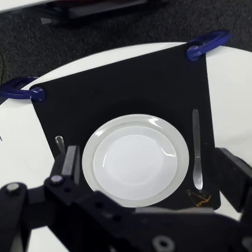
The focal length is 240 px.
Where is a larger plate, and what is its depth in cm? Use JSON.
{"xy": [88, 162], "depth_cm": 54.9}
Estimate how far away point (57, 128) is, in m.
0.542
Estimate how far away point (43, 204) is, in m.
0.109
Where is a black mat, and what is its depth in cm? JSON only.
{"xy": [121, 87], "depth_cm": 50.5}
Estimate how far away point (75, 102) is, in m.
0.520
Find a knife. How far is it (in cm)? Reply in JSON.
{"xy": [196, 150], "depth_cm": 55.5}
